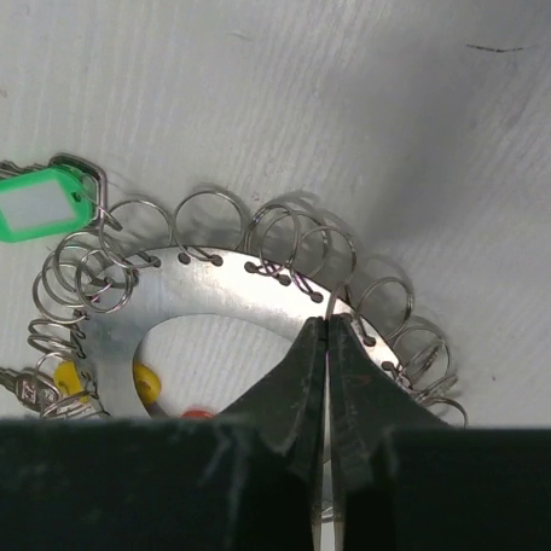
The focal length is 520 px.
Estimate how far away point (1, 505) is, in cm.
3.0
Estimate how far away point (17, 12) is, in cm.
14.8
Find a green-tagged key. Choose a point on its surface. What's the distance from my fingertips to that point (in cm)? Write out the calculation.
Where the fingertips would meet: pixel (327, 328), depth: about 14.9 cm
Green-tagged key: pixel (34, 206), depth: about 17.7 cm
Forward = object depth - fingertip depth = 17.7 - 14.9 = 2.8 cm
Right of the fingertips: about -10.0 cm
Down from the fingertips: about -3.8 cm
Straight-line distance = sqrt(forward^2 + right^2 + down^2) = sqrt(2.8^2 + (-10.0)^2 + (-3.8)^2) = 11.1 cm
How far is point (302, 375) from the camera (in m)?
0.10
